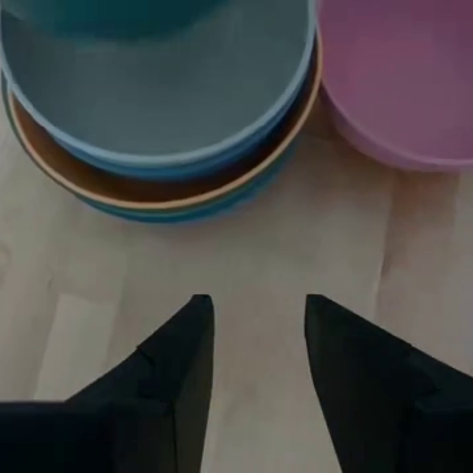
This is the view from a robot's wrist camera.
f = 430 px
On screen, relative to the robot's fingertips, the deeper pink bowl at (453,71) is higher.
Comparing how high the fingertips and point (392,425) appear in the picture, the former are higher.
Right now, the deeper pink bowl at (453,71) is 26.6 cm from the gripper tips.
